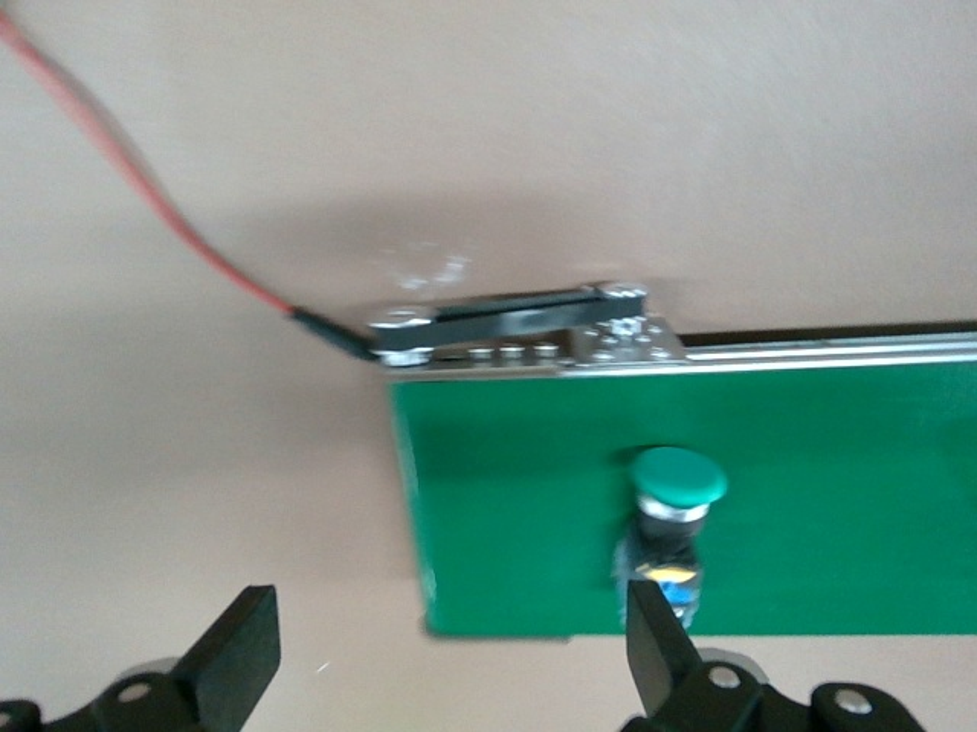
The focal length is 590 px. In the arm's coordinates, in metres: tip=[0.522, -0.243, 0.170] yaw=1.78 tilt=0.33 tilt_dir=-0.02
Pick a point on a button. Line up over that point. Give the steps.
Button: pixel (675, 504)
Where the gripper would land: (487, 414)
Error right in the picture ≈ 0.081 m
Error up in the picture ≈ -0.032 m
Picture right, in the arm's axes = (cos(yaw), sin(yaw)) = (cos(1.78), sin(1.78)) = (-0.208, 0.978)
Picture up, in the arm's axes = (-sin(yaw), cos(yaw)) = (-0.978, -0.208)
Move = error right × picture right + error up × picture up = 0.081 × (-0.208, 0.978) + (-0.032) × (-0.978, -0.208) = (0.014, 0.086) m
Goal = tip + move = (0.522, -0.243) + (0.014, 0.086) = (0.536, -0.157) m
Length of the move = √(0.014² + 0.086²) = 0.087 m
Lined up before moving (within 0.02 m)? 0.087 ≥ 0.02, so no
